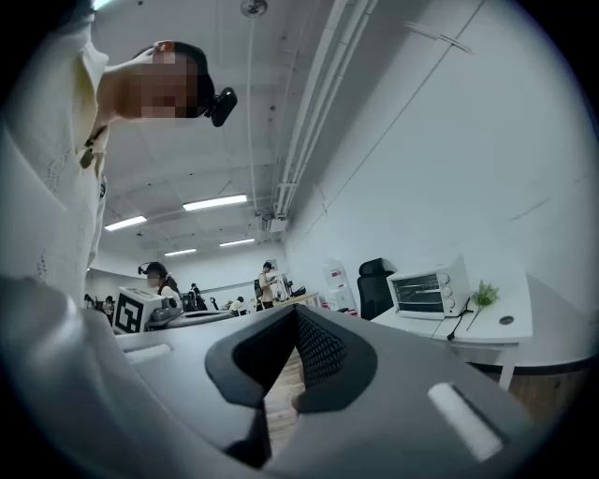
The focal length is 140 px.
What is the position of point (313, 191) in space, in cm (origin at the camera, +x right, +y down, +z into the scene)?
(27.6, -88.7, 271.1)

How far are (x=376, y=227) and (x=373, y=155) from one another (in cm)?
75.5

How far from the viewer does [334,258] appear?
2.354 meters

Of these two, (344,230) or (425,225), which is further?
(344,230)

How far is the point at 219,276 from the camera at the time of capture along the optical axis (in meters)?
4.840

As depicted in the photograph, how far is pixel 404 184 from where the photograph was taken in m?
1.002

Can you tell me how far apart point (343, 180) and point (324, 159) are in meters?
0.623

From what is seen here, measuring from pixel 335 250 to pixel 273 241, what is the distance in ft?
12.416

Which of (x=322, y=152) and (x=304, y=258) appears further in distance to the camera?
(x=304, y=258)

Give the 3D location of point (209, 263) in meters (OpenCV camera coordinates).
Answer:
(-3.488, 1.059, 4.907)

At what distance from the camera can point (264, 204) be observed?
13.119 ft

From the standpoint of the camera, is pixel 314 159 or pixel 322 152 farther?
pixel 314 159

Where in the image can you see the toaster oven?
(428, 288)

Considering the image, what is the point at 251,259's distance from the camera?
5.307m

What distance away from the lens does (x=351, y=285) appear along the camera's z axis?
2006 millimetres

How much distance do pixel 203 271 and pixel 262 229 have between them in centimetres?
289.7

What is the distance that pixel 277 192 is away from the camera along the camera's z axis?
118.58 inches

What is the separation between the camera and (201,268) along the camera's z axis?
479.4 centimetres
